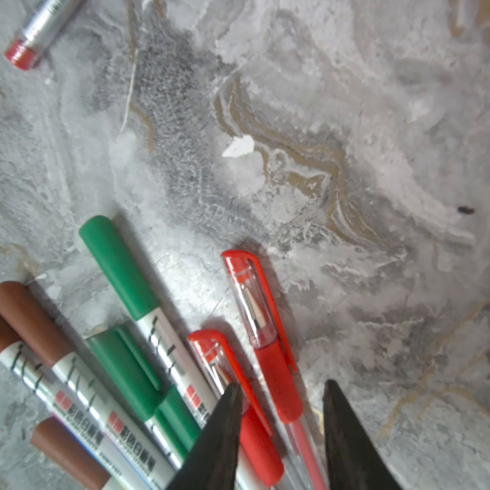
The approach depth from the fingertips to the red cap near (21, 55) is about 6.4 cm.
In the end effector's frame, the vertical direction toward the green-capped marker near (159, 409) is down.
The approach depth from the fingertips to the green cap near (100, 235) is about 3.6 cm.
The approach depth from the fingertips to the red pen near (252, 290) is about 2.4 cm.
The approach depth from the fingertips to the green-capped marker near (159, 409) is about 1.2 cm.
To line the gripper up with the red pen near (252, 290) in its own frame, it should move 1.3 cm left and 2.5 cm up.
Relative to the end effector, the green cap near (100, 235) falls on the left.
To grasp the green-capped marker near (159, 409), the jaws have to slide left.
